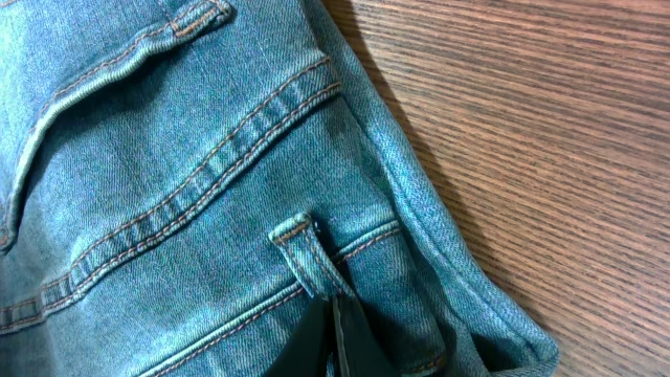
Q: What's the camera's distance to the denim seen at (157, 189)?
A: The depth is 4.7in.
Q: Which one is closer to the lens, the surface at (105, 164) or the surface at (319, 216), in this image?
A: Pretty sure it's the surface at (319, 216).
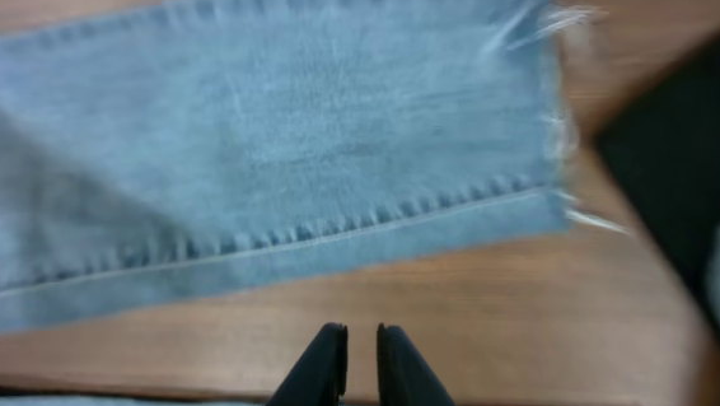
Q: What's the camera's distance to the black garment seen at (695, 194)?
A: The depth is 7.6in.
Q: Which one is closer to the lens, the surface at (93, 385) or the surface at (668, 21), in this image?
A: Pretty sure it's the surface at (668, 21).
